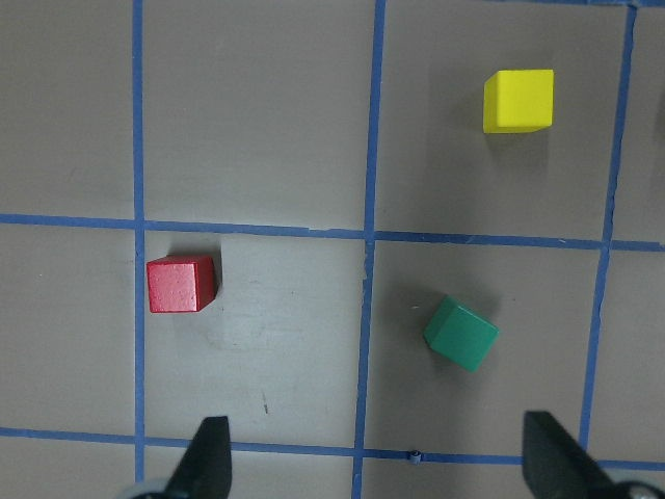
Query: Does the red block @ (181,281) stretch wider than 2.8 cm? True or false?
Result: True.
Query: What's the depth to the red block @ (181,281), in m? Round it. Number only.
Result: 0.45
